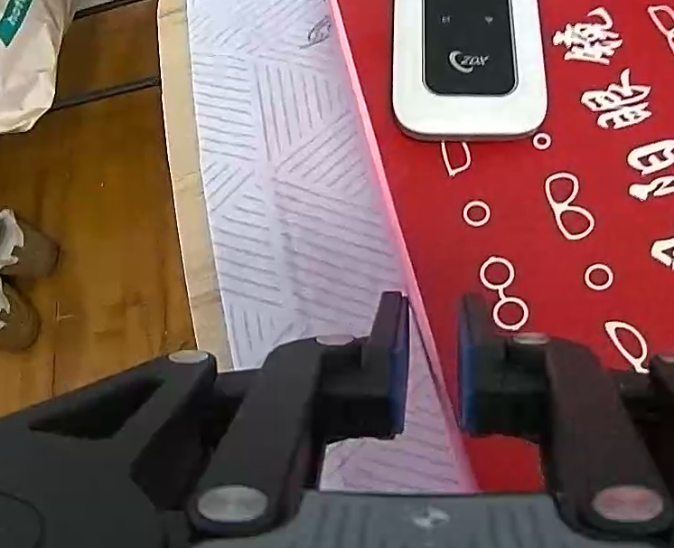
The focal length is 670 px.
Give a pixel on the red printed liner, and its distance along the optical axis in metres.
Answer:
(668, 173), 0.221 metres

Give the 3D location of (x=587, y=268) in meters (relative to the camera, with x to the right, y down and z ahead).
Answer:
(0.084, 0.000, 0.218)

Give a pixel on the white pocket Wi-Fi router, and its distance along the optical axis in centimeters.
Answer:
[469, 48], 24.5 centimeters

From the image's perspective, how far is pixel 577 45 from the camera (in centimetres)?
24.7

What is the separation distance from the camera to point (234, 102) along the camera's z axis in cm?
28.7

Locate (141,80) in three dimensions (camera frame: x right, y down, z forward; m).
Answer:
(-0.356, -0.332, 1.136)

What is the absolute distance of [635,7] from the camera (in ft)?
0.811

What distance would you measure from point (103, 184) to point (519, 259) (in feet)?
3.343

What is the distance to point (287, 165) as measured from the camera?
0.885ft

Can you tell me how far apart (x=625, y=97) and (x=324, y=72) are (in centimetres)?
12.8

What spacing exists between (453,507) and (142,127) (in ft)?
3.820

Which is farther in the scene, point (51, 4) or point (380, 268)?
point (51, 4)

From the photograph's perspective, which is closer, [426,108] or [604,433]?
[604,433]

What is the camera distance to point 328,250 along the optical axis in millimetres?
253

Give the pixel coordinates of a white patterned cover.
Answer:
(270, 135)

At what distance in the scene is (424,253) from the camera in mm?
231

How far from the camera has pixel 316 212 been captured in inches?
10.21

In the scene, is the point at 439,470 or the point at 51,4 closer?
the point at 439,470

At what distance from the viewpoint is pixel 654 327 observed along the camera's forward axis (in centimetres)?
20.4

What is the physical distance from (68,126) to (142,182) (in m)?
0.230
